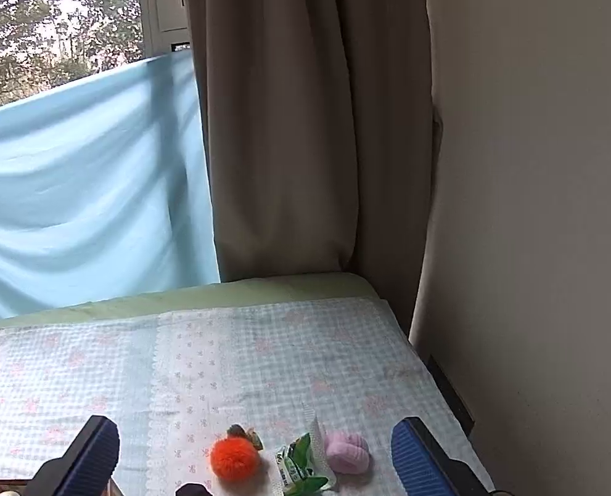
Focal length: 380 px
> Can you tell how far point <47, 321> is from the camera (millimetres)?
833mm
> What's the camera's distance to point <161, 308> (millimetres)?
886mm
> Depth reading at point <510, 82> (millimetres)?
585mm
